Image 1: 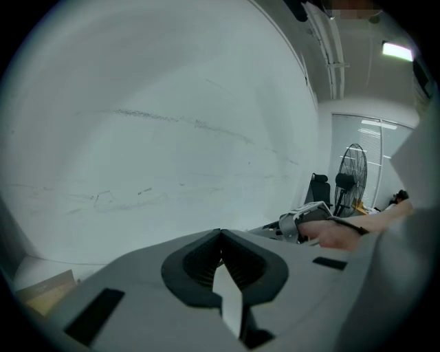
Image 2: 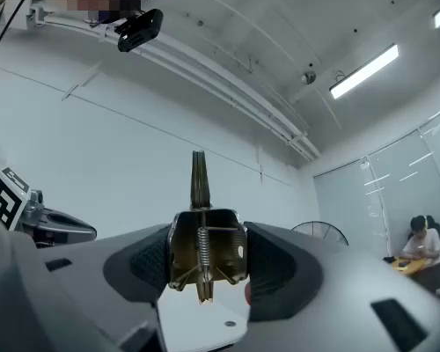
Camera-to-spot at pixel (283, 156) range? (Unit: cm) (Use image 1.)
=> 44.6
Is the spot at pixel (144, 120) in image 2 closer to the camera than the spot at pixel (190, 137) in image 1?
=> Nope
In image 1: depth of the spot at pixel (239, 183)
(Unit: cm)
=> 29.1
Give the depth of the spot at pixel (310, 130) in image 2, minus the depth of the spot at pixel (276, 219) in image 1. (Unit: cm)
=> 170.7
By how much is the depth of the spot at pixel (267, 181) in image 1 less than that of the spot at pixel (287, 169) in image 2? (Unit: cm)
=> 180.4
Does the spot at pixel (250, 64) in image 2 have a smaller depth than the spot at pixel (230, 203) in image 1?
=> Nope
